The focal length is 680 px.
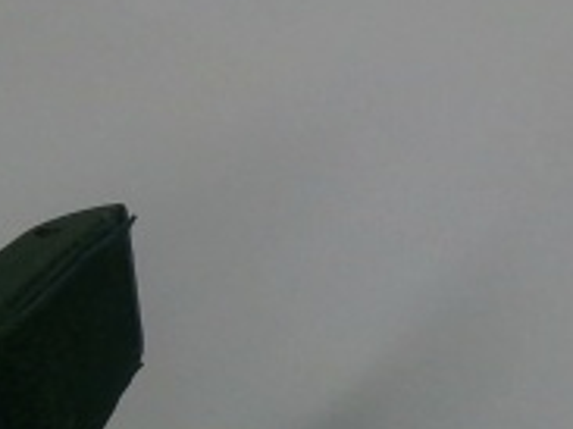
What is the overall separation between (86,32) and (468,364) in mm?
171

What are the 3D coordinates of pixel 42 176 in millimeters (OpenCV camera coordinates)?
(-67, -11, 202)

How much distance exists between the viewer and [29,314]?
73 millimetres

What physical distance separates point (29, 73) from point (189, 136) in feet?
0.198

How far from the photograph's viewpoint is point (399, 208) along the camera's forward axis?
19.2 cm

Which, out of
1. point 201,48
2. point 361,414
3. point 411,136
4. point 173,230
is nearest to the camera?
point 361,414

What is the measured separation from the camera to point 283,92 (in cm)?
22.4

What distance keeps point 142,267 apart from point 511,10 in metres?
0.170

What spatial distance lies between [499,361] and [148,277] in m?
0.090

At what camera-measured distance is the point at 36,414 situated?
7.4 centimetres

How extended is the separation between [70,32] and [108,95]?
0.037 meters

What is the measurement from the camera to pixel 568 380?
0.157 metres

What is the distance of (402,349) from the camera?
16.5 centimetres

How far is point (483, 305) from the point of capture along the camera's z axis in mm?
171

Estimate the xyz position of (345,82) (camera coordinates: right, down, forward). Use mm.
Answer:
(21, -44, 227)

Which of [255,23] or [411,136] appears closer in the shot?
[411,136]

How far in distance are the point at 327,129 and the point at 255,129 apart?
0.022 metres

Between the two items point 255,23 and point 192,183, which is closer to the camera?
point 192,183

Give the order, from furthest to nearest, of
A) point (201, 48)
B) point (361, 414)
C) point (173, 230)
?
point (201, 48) → point (173, 230) → point (361, 414)

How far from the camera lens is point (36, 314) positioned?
0.074 metres

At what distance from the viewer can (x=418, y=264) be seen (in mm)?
180

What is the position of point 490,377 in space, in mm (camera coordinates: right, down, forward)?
(49, 39, 159)
